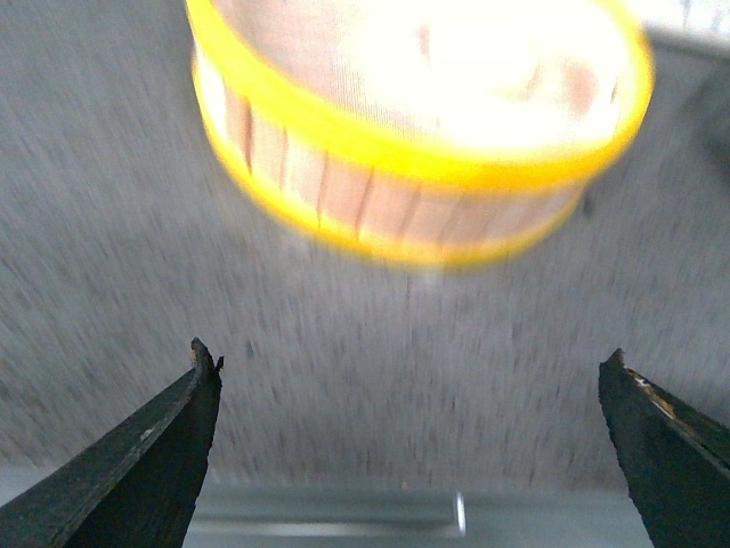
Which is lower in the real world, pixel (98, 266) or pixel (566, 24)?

pixel (98, 266)

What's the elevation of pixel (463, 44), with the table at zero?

2.8cm

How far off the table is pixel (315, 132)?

4.9cm

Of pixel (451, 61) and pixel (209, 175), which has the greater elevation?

pixel (451, 61)

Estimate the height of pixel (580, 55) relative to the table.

3.0cm

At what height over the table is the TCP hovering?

6.5cm

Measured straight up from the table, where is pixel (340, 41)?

2.5cm

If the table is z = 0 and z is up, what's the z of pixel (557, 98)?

2.8cm

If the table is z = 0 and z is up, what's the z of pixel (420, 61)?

2.7cm

